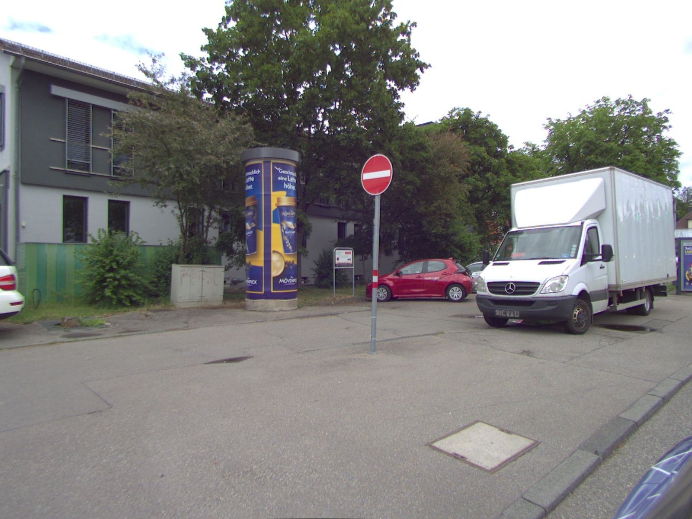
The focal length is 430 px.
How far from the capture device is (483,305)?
30.6ft

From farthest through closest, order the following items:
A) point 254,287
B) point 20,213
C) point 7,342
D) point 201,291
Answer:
point 20,213, point 201,291, point 254,287, point 7,342

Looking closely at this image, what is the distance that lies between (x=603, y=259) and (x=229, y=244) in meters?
14.9

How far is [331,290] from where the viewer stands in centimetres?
1824

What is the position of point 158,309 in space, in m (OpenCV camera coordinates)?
(-4.79, 1.21, 10.69)

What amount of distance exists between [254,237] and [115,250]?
3.79 metres

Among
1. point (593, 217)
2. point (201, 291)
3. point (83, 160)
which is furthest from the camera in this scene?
point (83, 160)

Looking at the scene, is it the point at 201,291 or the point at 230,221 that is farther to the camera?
the point at 230,221

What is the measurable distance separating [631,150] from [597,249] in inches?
1531

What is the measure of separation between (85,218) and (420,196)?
1333 centimetres

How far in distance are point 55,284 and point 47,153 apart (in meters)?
4.90

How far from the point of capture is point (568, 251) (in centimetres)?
883

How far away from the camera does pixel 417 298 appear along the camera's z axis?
15.5 metres

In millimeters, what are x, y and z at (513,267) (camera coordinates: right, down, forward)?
(3438, 145, 9078)

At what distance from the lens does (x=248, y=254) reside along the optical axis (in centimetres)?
1139

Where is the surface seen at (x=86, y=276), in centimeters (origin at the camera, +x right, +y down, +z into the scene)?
(-706, 45, 1130)

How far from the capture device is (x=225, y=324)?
9.28 m

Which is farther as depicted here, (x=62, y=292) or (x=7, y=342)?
(x=62, y=292)

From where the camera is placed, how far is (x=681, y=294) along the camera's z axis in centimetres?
1756

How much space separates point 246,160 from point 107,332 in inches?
219

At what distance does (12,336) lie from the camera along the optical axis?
7.44 meters

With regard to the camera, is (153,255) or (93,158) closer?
(153,255)

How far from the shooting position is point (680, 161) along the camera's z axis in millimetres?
44118
